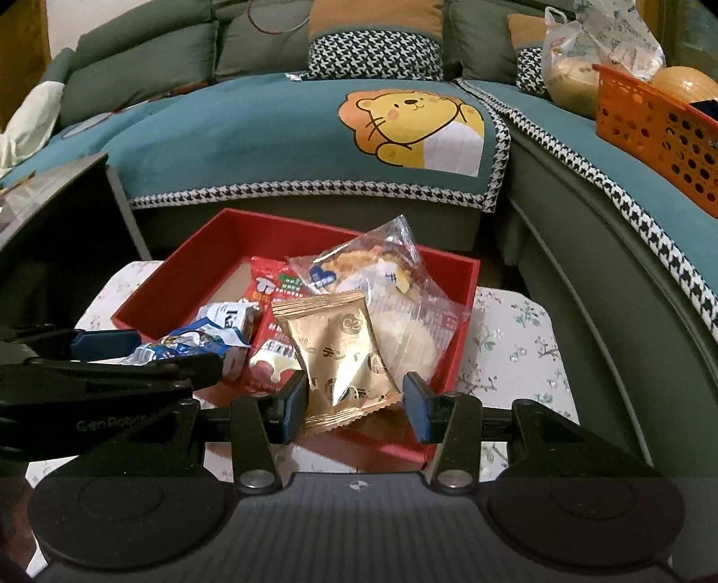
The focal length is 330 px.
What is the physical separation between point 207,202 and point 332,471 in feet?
1.631

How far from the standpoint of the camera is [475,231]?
1.987ft

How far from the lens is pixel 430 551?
0.039 m

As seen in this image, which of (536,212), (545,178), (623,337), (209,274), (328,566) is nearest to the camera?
(328,566)

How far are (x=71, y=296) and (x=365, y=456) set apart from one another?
0.628 m

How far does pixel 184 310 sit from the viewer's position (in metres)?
0.327

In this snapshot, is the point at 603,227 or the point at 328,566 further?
the point at 603,227

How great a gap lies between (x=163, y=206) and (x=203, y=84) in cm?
68.2

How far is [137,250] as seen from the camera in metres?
0.587

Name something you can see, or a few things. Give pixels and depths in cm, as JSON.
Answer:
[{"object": "gold packet", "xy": [341, 359], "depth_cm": 15.0}]

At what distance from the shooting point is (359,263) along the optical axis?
0.271 metres

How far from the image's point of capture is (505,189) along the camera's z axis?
0.543m

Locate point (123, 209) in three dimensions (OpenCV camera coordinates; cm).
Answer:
(-46.0, -18.3, 51.8)

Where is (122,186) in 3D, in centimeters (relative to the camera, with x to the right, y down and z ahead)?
(-45.6, -22.6, 50.0)

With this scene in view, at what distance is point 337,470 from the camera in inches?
8.95

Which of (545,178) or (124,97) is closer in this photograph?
(545,178)

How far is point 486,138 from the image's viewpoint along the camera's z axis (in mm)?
450

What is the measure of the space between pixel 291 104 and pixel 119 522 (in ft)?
1.855
